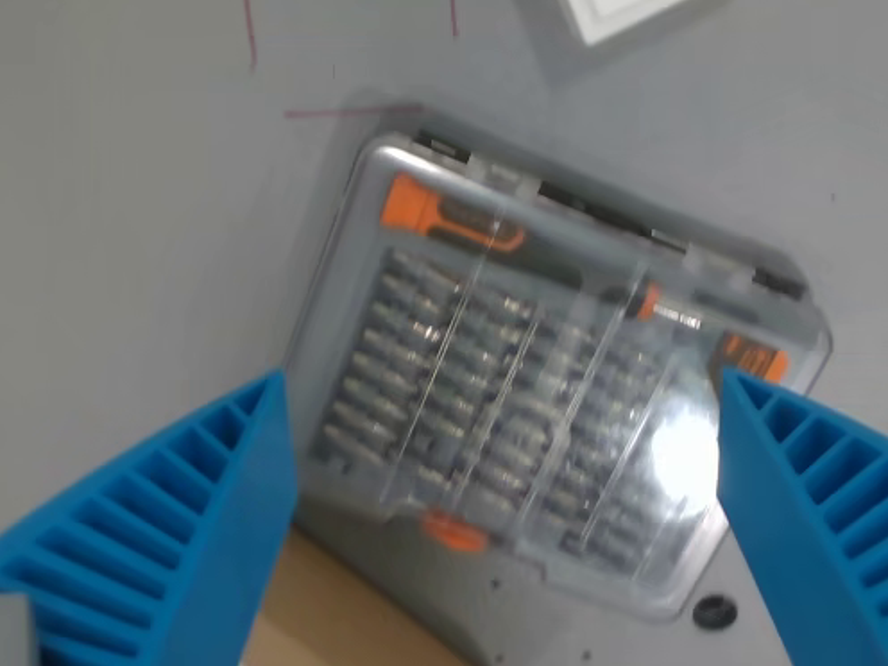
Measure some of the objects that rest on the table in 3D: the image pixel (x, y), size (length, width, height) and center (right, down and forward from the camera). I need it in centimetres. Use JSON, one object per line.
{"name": "clear plastic screwdriver kit", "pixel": [486, 353], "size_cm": [16.7, 13.7, 2.5], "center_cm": [3.3, 1.8, 38.5]}

